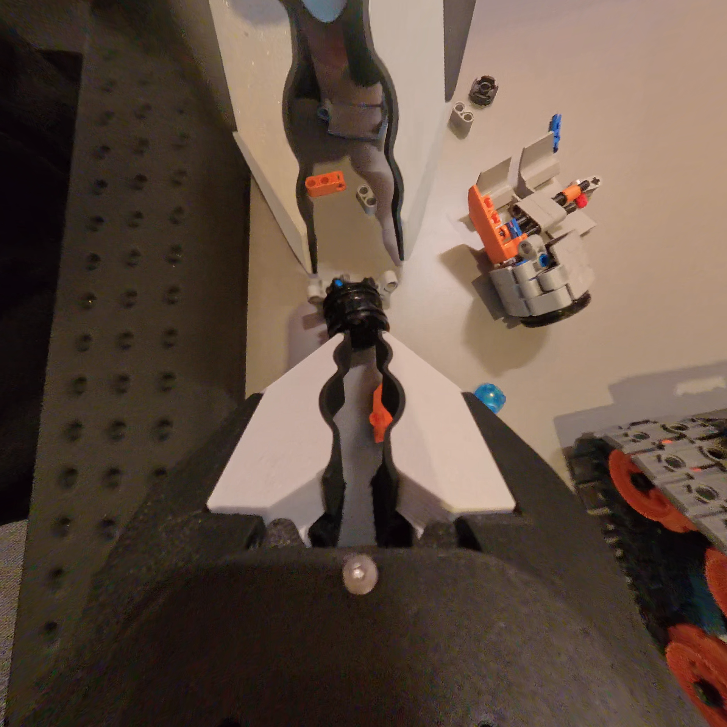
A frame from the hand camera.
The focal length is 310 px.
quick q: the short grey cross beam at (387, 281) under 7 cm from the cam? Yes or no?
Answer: No.
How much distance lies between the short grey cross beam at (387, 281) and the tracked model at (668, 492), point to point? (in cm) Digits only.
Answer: 14.2
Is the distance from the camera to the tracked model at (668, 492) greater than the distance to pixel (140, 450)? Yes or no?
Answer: No.
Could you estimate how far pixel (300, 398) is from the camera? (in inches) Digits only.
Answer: 3.6
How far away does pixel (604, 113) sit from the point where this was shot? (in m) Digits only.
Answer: 0.186
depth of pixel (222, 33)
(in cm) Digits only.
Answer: 10.1
